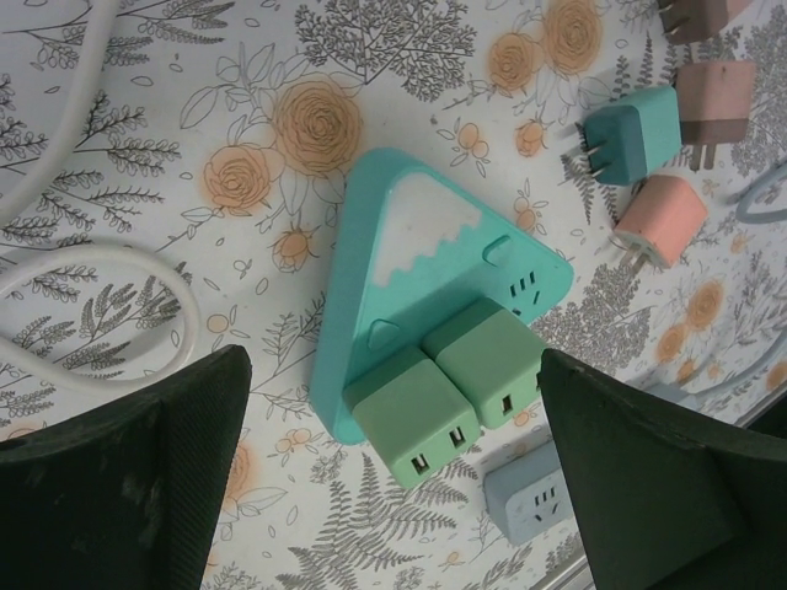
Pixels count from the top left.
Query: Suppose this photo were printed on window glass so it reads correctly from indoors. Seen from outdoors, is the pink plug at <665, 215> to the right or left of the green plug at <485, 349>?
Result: left
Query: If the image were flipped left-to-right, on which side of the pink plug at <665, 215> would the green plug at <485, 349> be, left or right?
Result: right
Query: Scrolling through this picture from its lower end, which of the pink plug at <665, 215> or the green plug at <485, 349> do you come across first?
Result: the green plug
